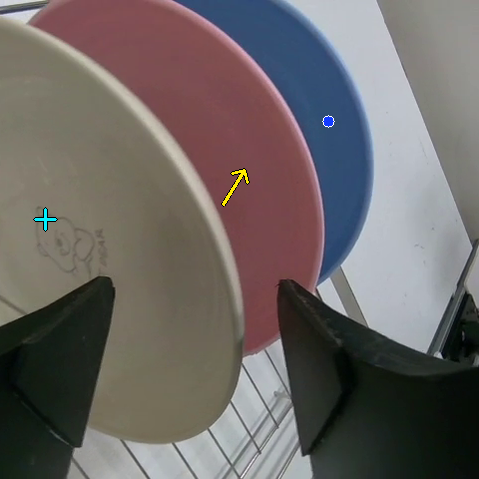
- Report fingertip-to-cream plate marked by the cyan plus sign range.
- about 2.9 inches
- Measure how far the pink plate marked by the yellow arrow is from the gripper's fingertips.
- about 2.2 inches
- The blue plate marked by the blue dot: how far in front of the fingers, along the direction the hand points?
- about 3.5 inches
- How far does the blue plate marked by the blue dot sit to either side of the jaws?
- right 2.6 inches
